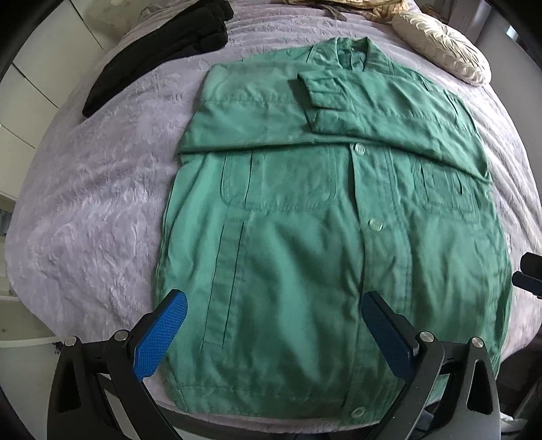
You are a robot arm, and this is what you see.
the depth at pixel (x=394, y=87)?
0.253 meters
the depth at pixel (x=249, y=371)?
0.182 meters
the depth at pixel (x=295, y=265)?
0.210 meters
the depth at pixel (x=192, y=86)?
0.298 meters
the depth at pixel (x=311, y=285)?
0.205 meters
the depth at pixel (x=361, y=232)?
0.213 meters
